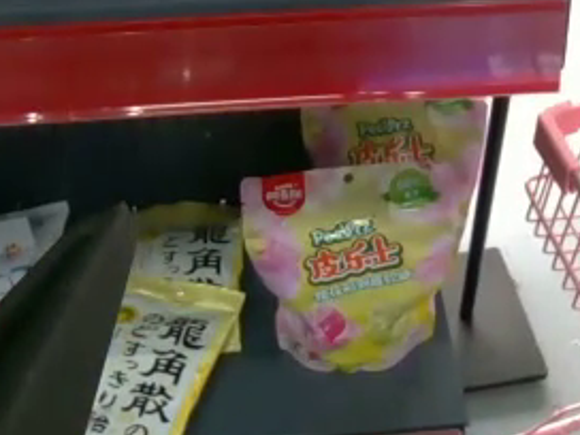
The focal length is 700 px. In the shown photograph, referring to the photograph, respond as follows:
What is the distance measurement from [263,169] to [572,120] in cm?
32.0

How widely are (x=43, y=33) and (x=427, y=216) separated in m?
0.328

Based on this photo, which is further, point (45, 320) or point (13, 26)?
point (13, 26)

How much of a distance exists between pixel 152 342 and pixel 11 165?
0.251 m

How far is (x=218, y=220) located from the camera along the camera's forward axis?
29.49 inches

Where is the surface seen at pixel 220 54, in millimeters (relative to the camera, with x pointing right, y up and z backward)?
(-28, 67, -298)

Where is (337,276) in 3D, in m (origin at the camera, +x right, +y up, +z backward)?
(0.040, -0.049, -0.564)

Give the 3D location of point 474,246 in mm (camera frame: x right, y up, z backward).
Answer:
(293, -48, -1094)

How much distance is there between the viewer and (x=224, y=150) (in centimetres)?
73.1

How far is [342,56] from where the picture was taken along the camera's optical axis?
0.974ft

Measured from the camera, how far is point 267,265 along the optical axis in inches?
22.19

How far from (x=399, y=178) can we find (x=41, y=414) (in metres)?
0.474

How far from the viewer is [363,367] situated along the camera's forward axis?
2.043 feet

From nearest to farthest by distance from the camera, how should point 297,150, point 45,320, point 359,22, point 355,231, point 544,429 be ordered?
point 45,320 → point 359,22 → point 355,231 → point 297,150 → point 544,429

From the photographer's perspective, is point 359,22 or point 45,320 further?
point 359,22

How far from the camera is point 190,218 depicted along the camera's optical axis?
2.481 ft

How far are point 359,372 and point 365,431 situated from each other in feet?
0.194

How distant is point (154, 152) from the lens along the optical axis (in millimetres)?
734

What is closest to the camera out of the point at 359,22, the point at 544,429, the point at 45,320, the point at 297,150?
the point at 45,320

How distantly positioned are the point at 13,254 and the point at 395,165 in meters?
0.388

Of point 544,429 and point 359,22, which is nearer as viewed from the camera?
point 359,22

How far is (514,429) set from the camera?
3.621 feet

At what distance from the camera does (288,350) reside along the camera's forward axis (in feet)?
2.112
